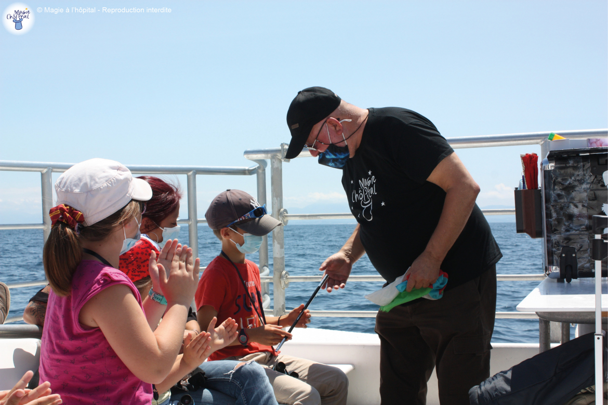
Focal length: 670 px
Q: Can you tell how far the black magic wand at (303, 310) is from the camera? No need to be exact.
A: Looks like 221 cm.
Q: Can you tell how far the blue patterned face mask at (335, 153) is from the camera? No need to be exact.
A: Looks like 205 cm.
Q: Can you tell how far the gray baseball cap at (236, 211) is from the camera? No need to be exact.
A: Looks like 227 cm.
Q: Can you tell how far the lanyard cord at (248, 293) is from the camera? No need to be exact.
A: Looks like 217 cm.
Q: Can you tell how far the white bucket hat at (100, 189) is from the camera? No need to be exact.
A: Looks like 158 cm.
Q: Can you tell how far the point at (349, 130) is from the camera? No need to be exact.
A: Looks like 200 cm.
